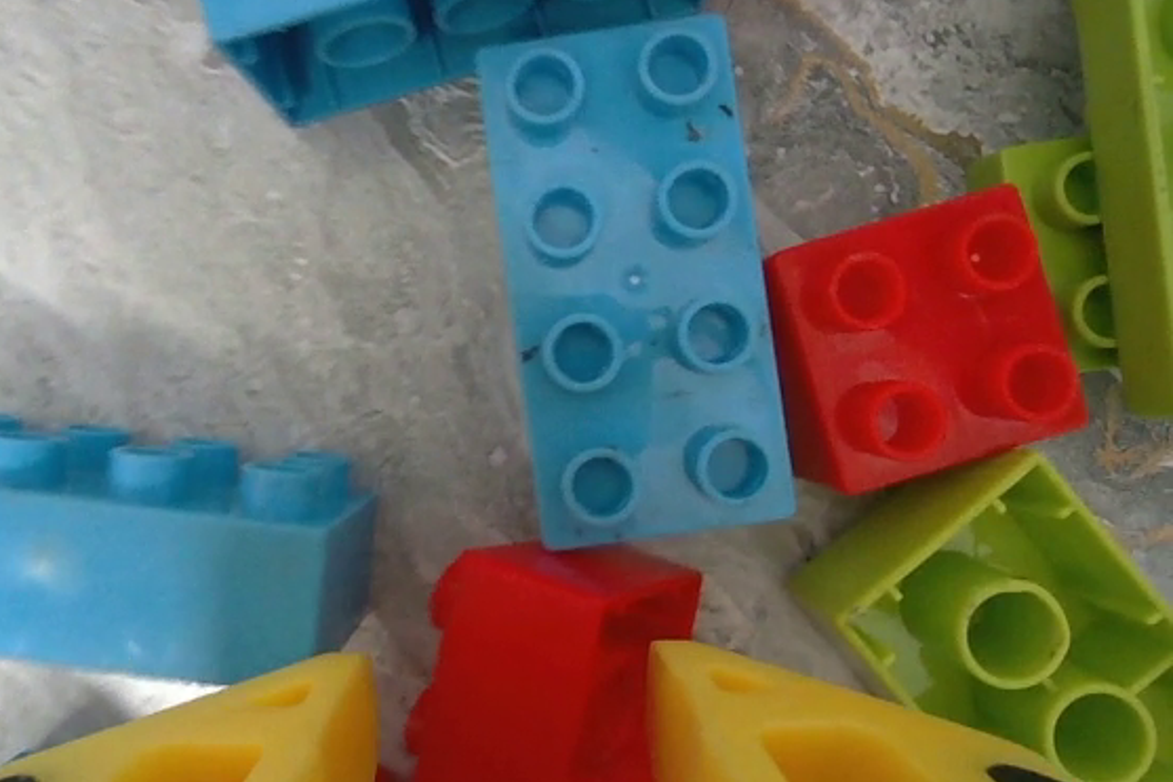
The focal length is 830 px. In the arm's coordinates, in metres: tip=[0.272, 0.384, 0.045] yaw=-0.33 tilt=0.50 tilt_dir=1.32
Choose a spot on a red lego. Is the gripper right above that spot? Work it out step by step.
Red lego: pixel (923, 353)
Going straight down, the gripper lands at: (511, 685)
Error right in the picture ≈ 0.051 m
Error up in the picture ≈ 0.037 m
Picture right, in the arm's axes = (cos(yaw), sin(yaw)) = (cos(-0.33), sin(-0.33)) = (0.946, -0.324)
Picture up, in the arm's axes = (-sin(yaw), cos(yaw)) = (0.324, 0.946)
Move = error right * picture right + error up * picture up = 0.051 * (0.946, -0.324) + 0.037 * (0.324, 0.946) = (0.060, 0.018) m
Goal = tip + move = (0.272, 0.384) + (0.060, 0.018) = (0.332, 0.402) m
Length of the move = sqrt(0.060^2 + 0.018^2) = 0.063 m
Lined up (within 0.02 m)? 0.063 >= 0.02, so no
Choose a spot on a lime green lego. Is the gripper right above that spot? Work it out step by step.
Lime green lego: pixel (1054, 173)
Going straight down, the gripper lands at: (511, 685)
Error right in the picture ≈ 0.071 m
Error up in the picture ≈ 0.061 m
Picture right, in the arm's axes = (cos(yaw), sin(yaw)) = (cos(-0.33), sin(-0.33)) = (0.946, -0.324)
Picture up, in the arm's axes = (-sin(yaw), cos(yaw)) = (0.324, 0.946)
Move = error right * picture right + error up * picture up = 0.071 * (0.946, -0.324) + 0.061 * (0.324, 0.946) = (0.087, 0.035) m
Goal = tip + move = (0.272, 0.384) + (0.087, 0.035) = (0.359, 0.419) m
Length of the move = sqrt(0.087^2 + 0.035^2) = 0.094 m
Lined up (within 0.02 m)? 0.094 >= 0.02, so no
